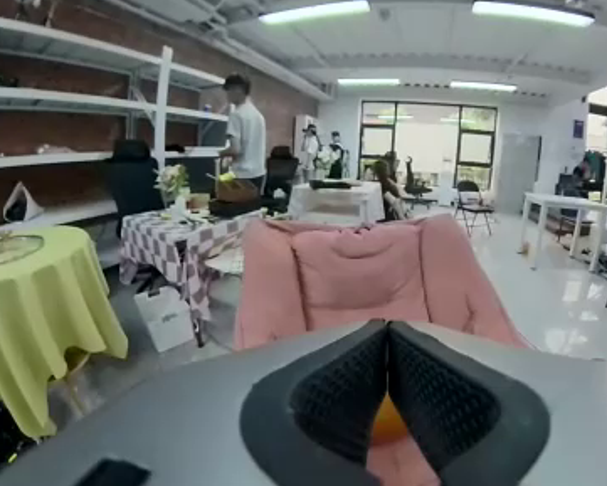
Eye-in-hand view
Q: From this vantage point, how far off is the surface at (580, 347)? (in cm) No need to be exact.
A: 93 cm
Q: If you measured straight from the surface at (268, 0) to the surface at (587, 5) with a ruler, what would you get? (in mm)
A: 3526 mm
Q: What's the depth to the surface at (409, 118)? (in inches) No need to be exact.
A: 166 in
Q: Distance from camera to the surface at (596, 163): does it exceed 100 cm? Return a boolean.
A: true
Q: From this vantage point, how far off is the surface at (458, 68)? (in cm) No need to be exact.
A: 296 cm
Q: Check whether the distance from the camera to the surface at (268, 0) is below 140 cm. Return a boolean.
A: false
